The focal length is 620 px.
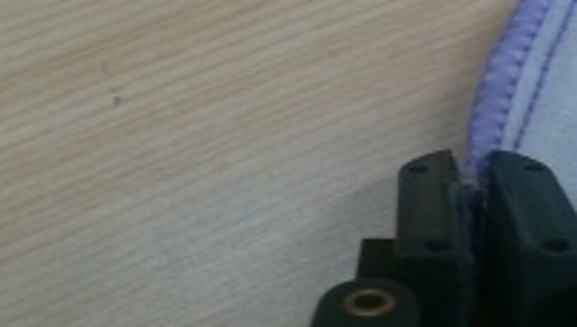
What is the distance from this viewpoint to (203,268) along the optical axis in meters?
0.120

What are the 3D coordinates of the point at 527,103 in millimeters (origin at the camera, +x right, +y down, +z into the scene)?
(41, -10, 102)

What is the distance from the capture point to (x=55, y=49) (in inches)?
5.95

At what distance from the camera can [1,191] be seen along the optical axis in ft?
0.457

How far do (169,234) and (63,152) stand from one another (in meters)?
0.031

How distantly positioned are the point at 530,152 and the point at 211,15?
0.079m

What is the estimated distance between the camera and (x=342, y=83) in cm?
12.8

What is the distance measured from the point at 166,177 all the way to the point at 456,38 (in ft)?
0.215

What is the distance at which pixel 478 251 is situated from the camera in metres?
0.090

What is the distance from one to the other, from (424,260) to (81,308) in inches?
2.99

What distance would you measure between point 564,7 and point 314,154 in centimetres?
5.6

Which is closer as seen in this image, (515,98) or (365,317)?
(365,317)

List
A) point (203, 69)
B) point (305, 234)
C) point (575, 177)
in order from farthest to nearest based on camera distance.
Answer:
point (203, 69), point (305, 234), point (575, 177)

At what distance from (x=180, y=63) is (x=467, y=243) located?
0.083 metres

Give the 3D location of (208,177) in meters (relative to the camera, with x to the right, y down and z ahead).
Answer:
(-0.015, 0.003, 0.128)

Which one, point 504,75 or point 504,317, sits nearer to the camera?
point 504,317

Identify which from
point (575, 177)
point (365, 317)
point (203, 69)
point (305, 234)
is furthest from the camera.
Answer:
point (203, 69)

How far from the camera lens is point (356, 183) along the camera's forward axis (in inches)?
4.68

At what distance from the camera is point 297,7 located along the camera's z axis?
139 mm

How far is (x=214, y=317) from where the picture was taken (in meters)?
0.116

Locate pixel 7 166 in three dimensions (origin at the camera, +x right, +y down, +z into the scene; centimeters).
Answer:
(-5.7, 0.1, 14.1)

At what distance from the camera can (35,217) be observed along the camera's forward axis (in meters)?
0.135

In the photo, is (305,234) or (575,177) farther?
(305,234)
